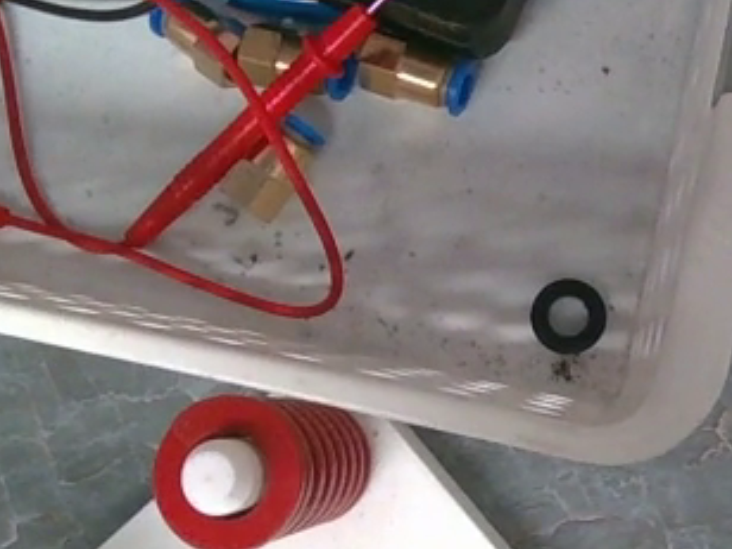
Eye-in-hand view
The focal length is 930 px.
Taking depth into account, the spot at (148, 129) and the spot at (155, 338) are 4in apart.
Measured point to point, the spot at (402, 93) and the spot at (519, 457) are 4in apart.
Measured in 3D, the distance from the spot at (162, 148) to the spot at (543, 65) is 4in.
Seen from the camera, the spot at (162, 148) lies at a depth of 10in.
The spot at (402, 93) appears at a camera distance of 9in.
